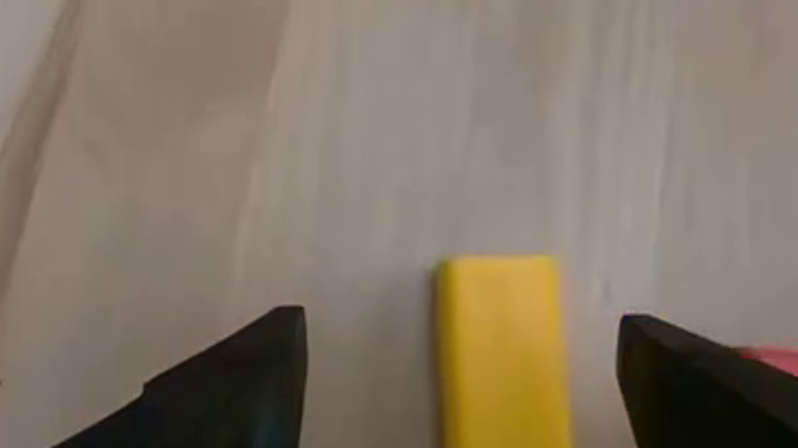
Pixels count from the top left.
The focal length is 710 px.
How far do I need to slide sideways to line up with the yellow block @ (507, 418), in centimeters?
1.1 cm to the right
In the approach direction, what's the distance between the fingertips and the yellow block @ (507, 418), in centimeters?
around 1.9 cm
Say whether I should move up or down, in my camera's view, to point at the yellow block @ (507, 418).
down
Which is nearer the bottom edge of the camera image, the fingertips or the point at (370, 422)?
the point at (370, 422)
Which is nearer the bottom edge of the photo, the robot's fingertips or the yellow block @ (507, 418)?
the yellow block @ (507, 418)
